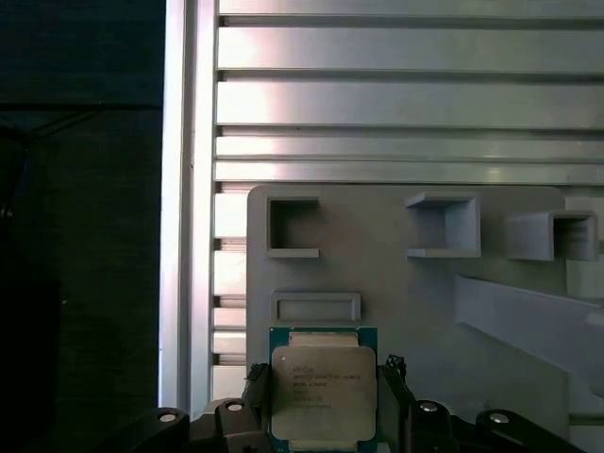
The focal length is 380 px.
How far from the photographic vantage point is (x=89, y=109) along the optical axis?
3.286 ft

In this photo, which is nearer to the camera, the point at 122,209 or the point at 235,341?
the point at 235,341

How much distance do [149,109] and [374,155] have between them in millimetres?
1046

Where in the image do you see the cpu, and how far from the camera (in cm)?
[323,383], 15.3 cm

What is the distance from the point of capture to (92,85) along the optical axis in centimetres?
113.4

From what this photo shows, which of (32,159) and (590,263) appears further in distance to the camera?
(32,159)

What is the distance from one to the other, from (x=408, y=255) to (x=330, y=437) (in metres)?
0.133

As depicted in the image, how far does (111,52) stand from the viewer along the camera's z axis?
1.136 metres

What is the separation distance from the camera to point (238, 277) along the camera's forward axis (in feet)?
0.854

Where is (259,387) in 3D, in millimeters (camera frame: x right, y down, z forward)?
(-16, 58, 139)

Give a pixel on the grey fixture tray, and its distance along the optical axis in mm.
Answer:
[490, 254], 254 mm

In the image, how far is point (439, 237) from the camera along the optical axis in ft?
0.830

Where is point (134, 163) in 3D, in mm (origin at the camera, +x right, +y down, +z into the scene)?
(-500, -204, 1118)

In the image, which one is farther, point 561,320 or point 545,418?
point 545,418

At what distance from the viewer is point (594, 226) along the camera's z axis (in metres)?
0.215

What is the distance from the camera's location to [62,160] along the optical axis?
112.5 centimetres

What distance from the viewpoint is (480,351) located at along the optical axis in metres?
0.251

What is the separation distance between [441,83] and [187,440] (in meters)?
0.264

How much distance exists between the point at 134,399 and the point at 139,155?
0.725 metres
